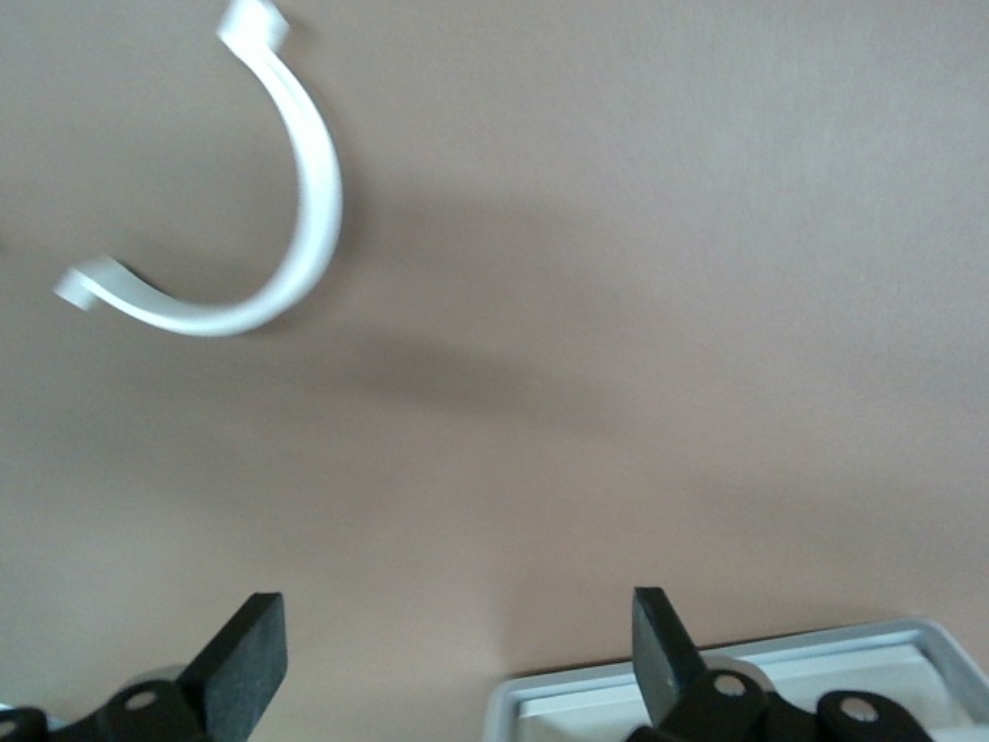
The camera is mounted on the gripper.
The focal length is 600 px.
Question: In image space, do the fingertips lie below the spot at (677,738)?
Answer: no

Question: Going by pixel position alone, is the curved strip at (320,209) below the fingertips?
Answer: no

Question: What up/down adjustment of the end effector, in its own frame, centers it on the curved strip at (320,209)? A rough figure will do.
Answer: up 13 centimeters

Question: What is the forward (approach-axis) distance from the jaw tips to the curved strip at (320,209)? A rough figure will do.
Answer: 15 centimeters

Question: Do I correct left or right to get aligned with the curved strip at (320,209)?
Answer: left

